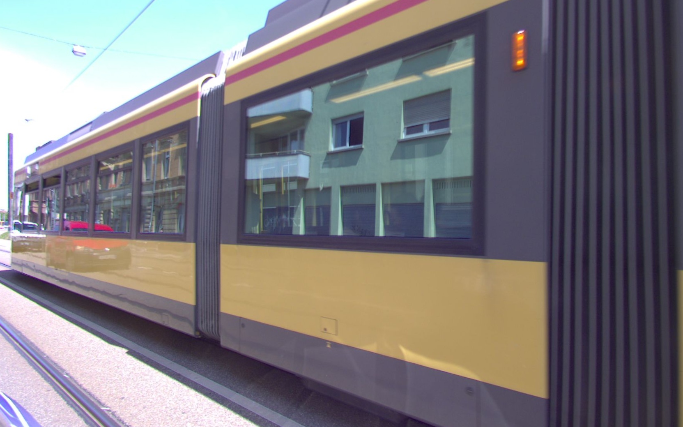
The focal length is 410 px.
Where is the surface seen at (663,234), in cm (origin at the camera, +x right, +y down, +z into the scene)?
(129, 8, 163)

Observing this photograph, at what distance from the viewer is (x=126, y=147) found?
562 centimetres

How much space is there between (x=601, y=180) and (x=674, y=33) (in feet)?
2.03

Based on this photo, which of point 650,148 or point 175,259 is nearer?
point 650,148

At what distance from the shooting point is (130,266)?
5404 millimetres

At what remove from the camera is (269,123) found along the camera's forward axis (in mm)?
3433

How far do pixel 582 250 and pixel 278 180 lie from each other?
2.22 metres

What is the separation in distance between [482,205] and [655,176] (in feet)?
3.14

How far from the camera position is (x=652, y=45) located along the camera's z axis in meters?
1.69

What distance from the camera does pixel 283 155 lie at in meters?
3.31

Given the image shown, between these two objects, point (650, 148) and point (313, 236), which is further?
point (313, 236)

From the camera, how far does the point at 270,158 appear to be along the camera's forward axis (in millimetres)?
3416

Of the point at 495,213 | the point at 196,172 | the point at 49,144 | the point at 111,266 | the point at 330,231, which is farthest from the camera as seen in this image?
the point at 49,144

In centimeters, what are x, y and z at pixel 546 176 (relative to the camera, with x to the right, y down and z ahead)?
(216, -38, 429)

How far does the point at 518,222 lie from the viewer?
2.08m

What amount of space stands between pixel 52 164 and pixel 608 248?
9.74 metres

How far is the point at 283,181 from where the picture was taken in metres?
3.30

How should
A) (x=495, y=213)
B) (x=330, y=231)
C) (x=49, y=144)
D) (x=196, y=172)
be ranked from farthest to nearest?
(x=49, y=144) > (x=196, y=172) > (x=330, y=231) > (x=495, y=213)

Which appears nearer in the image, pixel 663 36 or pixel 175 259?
pixel 663 36

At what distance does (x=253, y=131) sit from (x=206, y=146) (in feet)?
3.52

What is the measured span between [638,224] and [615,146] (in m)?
0.34

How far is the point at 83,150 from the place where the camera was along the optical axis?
7.01 metres

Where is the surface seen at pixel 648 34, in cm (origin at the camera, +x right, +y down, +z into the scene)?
(128, -73, 170)
